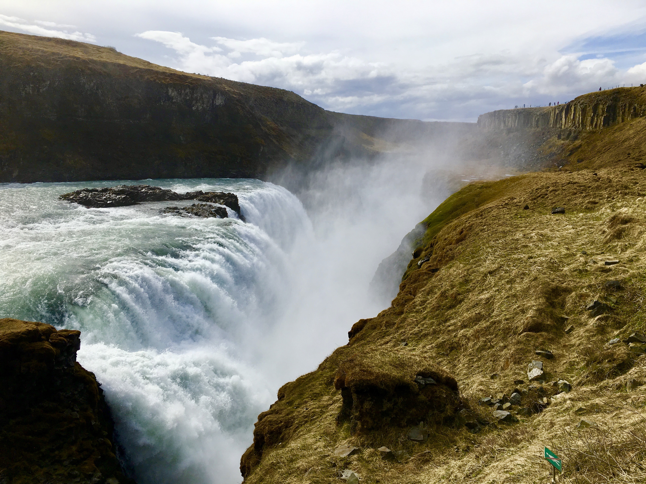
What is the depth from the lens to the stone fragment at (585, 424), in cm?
930.0
